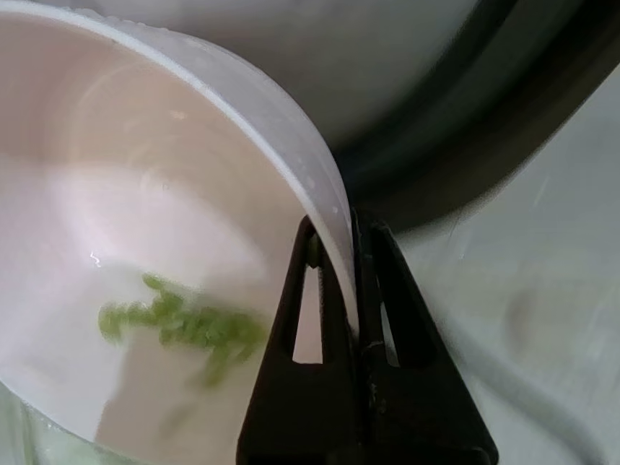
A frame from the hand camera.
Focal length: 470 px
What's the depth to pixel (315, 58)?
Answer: 26.5 cm
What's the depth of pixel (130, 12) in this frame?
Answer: 24.6 cm
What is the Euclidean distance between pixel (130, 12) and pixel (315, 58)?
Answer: 10.2 cm
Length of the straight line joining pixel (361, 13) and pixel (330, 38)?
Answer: 2.1 cm
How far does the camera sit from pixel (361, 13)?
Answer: 25.0 cm
